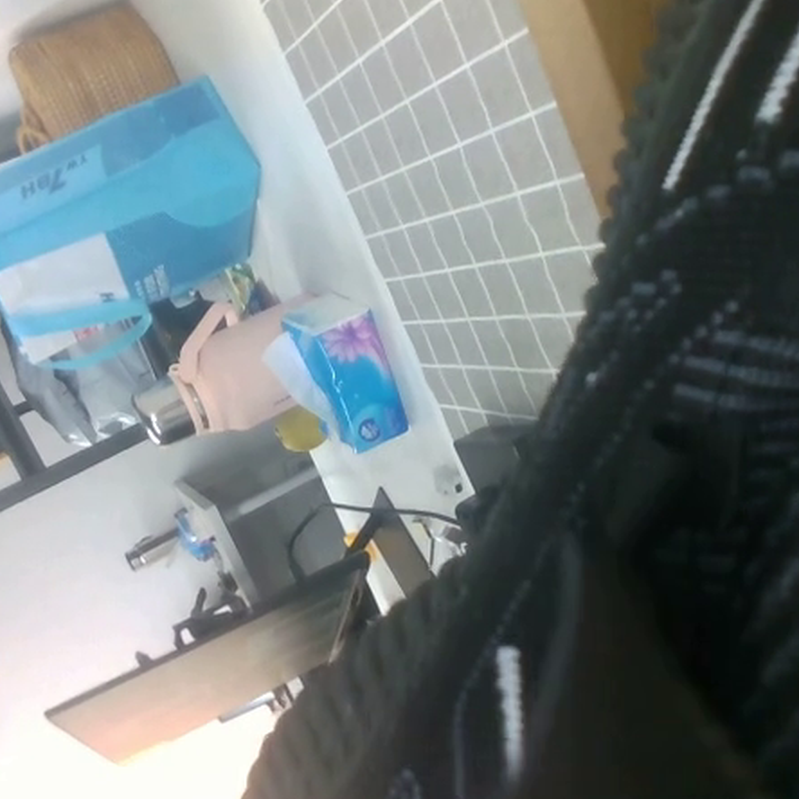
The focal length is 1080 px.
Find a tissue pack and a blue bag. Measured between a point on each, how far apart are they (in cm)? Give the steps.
Tissue pack: at (342, 368), depth ≈ 103.0 cm
Blue bag: at (99, 193), depth ≈ 110.0 cm
Gap in the image plane ≈ 30.7 cm
Depth gap = 110.0 - 103.0 = 7.0 cm
Distance = √(gap in the image plane² + depth gap²) = √(30.7² + 7.0²) = 31.5 cm
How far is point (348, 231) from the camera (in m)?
0.971
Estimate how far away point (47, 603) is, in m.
3.255
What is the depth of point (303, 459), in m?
3.570
